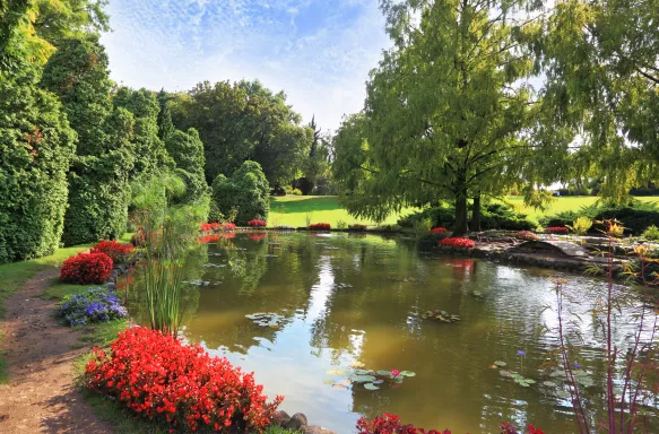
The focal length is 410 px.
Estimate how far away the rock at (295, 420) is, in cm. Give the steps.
Edge pixels: (282, 424), (307, 424)
True size: about 20.8 cm
Apparent size = 307 - 282 = 25 px
Distance = focal length * true size / apparent size = 410 * 20.8 / 25 = 341.1 cm
